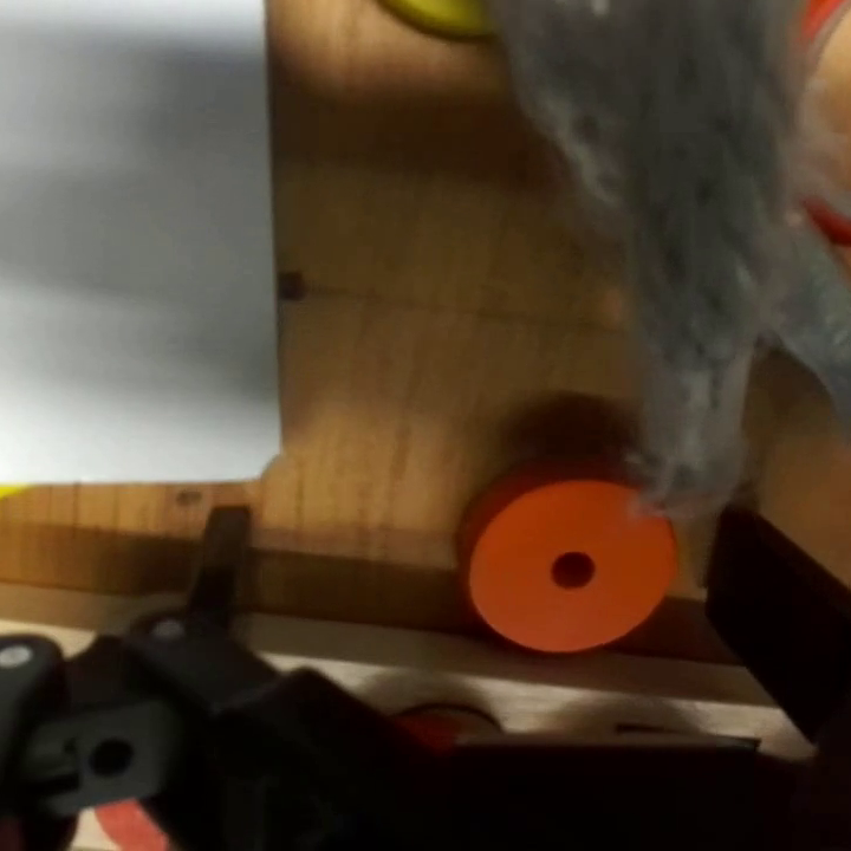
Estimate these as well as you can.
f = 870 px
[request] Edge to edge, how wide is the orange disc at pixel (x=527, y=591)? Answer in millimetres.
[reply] ~36 millimetres
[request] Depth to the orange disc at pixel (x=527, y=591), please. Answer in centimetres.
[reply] ~14.7 centimetres
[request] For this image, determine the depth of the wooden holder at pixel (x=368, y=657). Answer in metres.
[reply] ~0.154 metres
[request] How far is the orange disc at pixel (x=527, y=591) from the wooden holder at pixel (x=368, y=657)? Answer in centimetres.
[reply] ~3.1 centimetres
